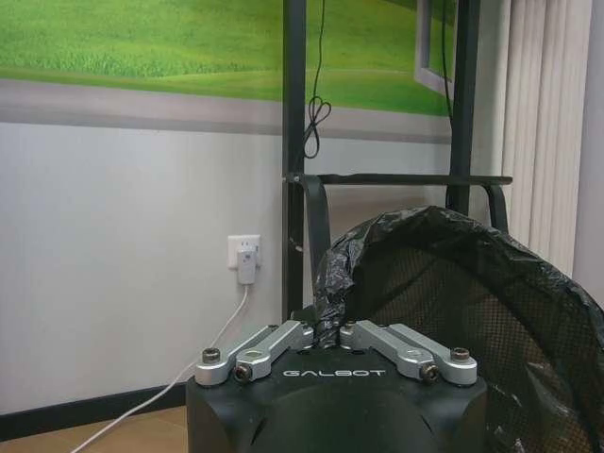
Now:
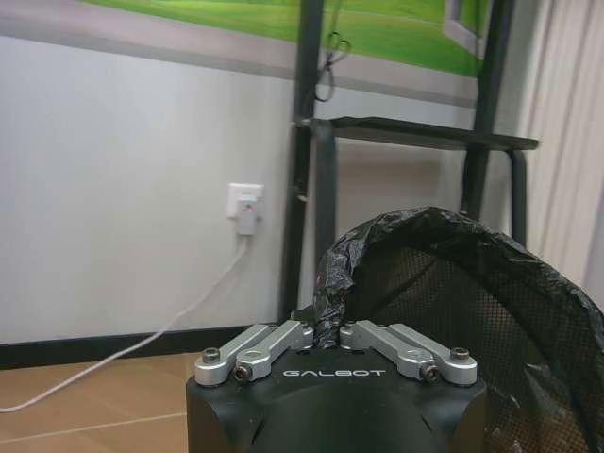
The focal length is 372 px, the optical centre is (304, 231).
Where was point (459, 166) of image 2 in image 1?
[442, 199]
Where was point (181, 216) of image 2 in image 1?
[184, 271]
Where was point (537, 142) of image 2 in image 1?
[511, 178]
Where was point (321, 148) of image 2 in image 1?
[312, 201]
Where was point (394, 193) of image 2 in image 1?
hidden
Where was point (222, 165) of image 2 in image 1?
[220, 220]
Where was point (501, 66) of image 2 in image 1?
[471, 108]
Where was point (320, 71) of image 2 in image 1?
[306, 130]
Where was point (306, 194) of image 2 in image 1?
[302, 245]
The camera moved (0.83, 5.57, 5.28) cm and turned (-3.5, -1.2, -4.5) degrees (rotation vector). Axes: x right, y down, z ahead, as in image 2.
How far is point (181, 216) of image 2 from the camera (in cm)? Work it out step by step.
Same point in image 1: (184, 271)
Lens distortion: small
Without the rotation = (184, 271) rotated by (3.5, 1.2, 4.5) degrees = (191, 239)
Parallax in y = 239 - 216 = 23 px
Pixels from centre = 239 - 231 = 8 px
Depth = (focal length * move down - pixels from centre * move ahead) / parallax = (372 * 5.57 - 8 * 5.28) / 23 = (2072.04 - 42.24) / 23 = 2029.8 / 23 = 88.3 cm
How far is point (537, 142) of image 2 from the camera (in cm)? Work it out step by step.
Same point in image 1: (511, 178)
Lens distortion: small
Without the rotation = (511, 178) rotated by (3.5, 1.2, 4.5) degrees = (528, 171)
Parallax in y = 171 - 142 = 29 px
Pixels from centre = 171 - 231 = -60 px
Depth = (focal length * move down - pixels from centre * move ahead) / parallax = (372 * 5.57 - (-60) * 5.28) / 29 = (2072.04 - (-316.8)) / 29 = 2388.84 / 29 = 82.4 cm
